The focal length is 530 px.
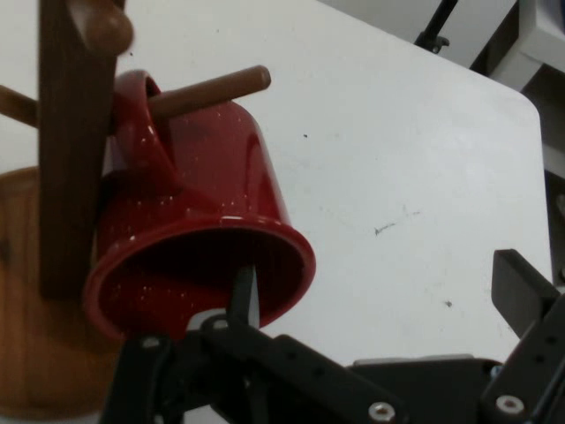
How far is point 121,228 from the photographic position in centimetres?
20.7

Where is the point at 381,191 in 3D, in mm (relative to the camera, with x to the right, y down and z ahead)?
(81, -16, 436)

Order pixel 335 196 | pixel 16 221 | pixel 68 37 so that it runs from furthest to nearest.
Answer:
pixel 335 196 → pixel 16 221 → pixel 68 37

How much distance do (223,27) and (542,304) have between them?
0.42 meters

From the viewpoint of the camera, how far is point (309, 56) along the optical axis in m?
0.51

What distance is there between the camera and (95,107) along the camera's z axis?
18.1cm

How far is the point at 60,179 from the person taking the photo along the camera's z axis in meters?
0.21

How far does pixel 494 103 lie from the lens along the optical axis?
56.6 cm

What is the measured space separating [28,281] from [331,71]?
1.102 feet

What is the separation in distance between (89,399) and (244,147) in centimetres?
14.6

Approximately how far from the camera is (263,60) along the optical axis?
48.7 centimetres

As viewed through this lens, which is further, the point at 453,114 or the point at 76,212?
the point at 453,114

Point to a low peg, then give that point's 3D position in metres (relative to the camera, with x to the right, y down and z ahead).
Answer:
(207,93), at (-0.028, -0.044, 0.200)

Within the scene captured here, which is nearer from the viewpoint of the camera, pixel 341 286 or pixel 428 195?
pixel 341 286

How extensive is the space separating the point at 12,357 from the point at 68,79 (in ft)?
0.52

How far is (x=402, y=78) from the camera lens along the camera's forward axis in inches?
21.30

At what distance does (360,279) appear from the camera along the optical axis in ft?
1.23

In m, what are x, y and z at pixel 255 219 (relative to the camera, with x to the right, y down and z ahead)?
(-0.011, 0.003, 0.207)
